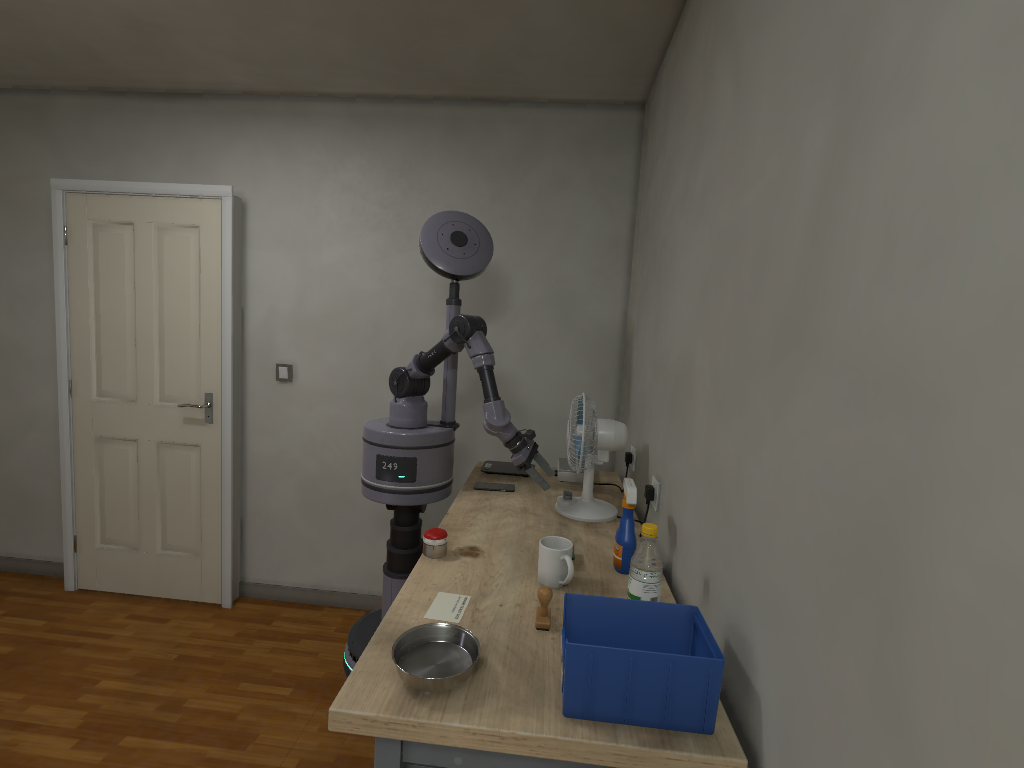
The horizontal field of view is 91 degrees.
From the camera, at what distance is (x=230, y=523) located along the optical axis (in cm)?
246.5

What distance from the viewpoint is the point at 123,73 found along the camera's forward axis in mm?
2234

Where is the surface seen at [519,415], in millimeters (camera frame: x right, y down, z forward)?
(36, 152, 2414)

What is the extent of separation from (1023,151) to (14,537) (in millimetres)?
3990

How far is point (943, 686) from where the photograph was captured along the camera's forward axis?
15.90 inches

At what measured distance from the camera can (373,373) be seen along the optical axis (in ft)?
8.052

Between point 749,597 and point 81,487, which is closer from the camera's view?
point 749,597

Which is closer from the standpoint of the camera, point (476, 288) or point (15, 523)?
point (476, 288)

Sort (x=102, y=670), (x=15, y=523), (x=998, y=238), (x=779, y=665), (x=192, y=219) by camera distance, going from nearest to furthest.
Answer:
(x=998, y=238) < (x=779, y=665) < (x=102, y=670) < (x=192, y=219) < (x=15, y=523)

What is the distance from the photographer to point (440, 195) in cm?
234.2

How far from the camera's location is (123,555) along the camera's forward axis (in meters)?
2.550

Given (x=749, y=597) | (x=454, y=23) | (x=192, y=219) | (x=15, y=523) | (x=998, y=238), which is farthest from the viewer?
(x=15, y=523)

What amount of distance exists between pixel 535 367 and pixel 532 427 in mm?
290

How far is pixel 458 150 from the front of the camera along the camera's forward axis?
2.315 m

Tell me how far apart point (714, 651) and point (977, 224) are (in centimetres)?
65.5

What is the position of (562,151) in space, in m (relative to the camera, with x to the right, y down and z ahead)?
(0.229, -1.056, 2.277)

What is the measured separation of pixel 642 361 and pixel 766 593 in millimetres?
1201

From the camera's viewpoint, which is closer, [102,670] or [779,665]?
[779,665]

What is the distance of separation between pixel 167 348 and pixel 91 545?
111.5 cm

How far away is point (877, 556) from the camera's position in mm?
493

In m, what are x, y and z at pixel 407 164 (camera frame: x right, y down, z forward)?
(-0.488, -1.025, 2.341)

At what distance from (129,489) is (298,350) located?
43.71 inches

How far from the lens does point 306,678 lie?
6.747 feet
